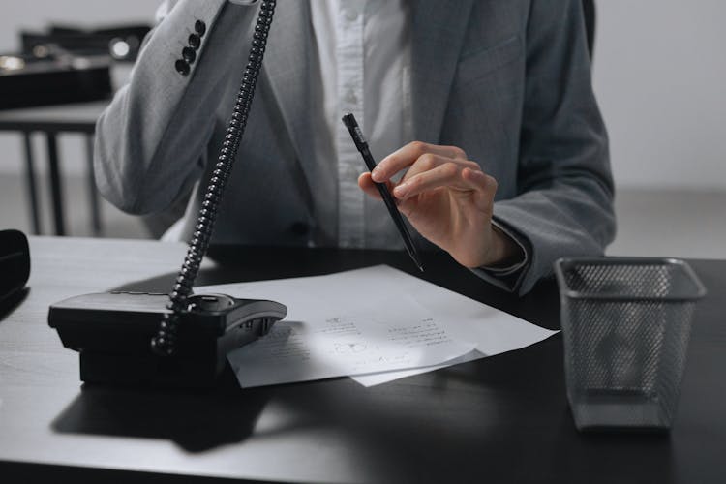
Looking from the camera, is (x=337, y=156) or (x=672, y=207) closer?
(x=337, y=156)

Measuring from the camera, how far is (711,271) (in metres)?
1.00

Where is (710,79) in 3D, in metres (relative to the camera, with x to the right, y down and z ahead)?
(1.70, -0.79, 4.33)

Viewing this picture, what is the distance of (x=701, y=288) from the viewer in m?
0.58

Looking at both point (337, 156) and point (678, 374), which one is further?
point (337, 156)

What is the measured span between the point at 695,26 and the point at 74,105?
10.2 feet

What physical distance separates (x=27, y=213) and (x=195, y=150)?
3369 millimetres

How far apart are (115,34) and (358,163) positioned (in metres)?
2.17

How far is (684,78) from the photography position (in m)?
4.34

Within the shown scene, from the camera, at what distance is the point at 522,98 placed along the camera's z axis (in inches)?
47.7

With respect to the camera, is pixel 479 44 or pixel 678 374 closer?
pixel 678 374

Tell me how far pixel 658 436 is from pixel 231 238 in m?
0.75

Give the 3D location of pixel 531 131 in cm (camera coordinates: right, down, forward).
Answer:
(24, -16, 124)

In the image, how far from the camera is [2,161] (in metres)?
5.17

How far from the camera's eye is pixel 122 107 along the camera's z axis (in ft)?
3.56

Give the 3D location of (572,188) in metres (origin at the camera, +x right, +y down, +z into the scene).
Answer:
(0.27, -0.07, 1.14)

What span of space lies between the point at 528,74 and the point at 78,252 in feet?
2.10

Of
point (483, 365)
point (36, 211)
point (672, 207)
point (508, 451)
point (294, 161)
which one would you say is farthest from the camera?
point (672, 207)

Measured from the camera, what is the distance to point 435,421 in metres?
0.62

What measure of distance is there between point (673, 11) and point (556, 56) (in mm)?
3408

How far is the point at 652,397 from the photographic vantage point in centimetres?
62

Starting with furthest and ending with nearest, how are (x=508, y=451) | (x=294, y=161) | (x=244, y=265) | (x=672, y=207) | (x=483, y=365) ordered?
(x=672, y=207) → (x=294, y=161) → (x=244, y=265) → (x=483, y=365) → (x=508, y=451)

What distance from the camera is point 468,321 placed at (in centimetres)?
82
